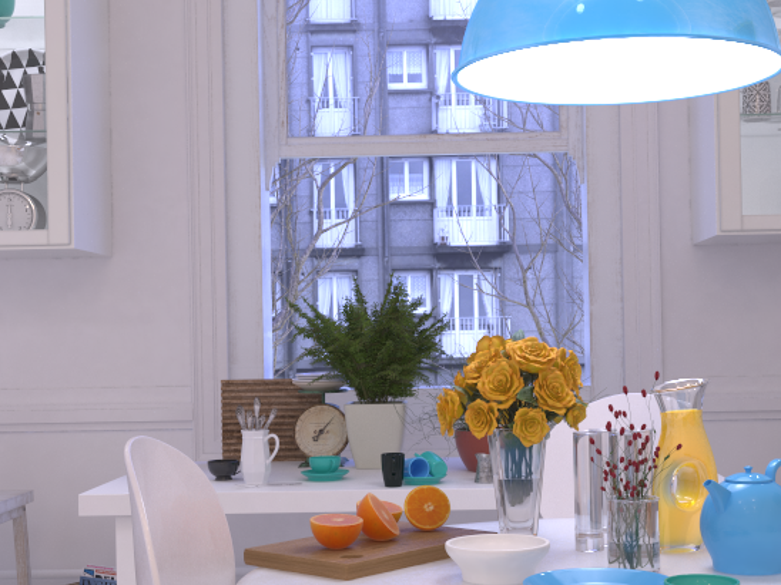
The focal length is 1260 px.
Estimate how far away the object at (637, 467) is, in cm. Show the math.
Edge pixels: (641, 390), (634, 569)
Real size ≈ 25.5 cm
Size in the image = √((641 - 634)² + (569 - 390)²) = 179 px
Depth = focal length × real size / size in the image = 1260 × 25.5 / 179 = 179.5 cm
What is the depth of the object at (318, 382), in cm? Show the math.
Edge pixels: (293, 385), (345, 383)
Real size ≈ 14.6 cm
Size in the image = √((345 - 293)² + (385 - 383)²) = 52 px
Depth = focal length × real size / size in the image = 1260 × 14.6 / 52 = 353.8 cm
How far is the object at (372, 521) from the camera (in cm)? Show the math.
Edge pixels: (311, 528), (449, 504)
Real size ≈ 22.1 cm
Size in the image = √((449 - 311)² + (528 - 504)²) = 140 px
Depth = focal length × real size / size in the image = 1260 × 22.1 / 140 = 198.9 cm
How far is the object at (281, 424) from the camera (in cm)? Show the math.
Edge pixels: (220, 403), (323, 403)
Real size ≈ 29.4 cm
Size in the image = 323 - 220 = 103 px
Depth = focal length × real size / size in the image = 1260 × 29.4 / 103 = 359.7 cm
